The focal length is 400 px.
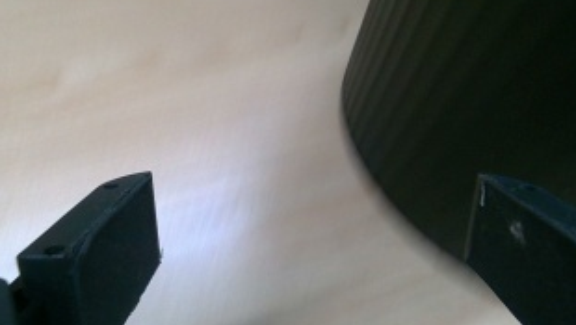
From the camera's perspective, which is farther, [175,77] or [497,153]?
[175,77]

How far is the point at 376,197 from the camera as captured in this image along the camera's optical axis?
0.189m

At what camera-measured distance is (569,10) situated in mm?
98

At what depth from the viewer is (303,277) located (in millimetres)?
159

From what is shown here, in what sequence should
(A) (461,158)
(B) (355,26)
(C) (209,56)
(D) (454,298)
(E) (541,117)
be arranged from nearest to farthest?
(E) (541,117) → (A) (461,158) → (D) (454,298) → (C) (209,56) → (B) (355,26)

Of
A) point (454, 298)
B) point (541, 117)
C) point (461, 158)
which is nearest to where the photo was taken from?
point (541, 117)

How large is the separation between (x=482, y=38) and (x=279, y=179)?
0.322ft

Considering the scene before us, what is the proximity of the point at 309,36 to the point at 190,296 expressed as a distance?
0.168m

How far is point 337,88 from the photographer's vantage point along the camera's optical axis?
0.738 ft

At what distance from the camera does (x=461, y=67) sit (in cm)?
12.7

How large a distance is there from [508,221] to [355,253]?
0.091 metres

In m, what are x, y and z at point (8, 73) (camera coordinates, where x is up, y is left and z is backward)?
(0.041, 0.129, -0.182)

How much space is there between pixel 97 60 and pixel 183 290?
12.5 cm

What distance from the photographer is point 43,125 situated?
0.560 feet

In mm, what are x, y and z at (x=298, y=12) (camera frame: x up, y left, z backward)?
(95, -6, -257)

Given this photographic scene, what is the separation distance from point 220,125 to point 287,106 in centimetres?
3.7

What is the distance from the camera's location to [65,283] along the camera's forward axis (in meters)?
0.063

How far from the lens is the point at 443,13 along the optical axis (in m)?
0.127

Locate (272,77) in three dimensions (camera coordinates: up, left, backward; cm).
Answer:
(4.6, 0.9, -21.9)

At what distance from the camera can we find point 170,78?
0.202 meters

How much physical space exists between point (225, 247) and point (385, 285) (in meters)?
0.067

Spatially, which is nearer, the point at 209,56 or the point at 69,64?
the point at 69,64

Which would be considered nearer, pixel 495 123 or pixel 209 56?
pixel 495 123
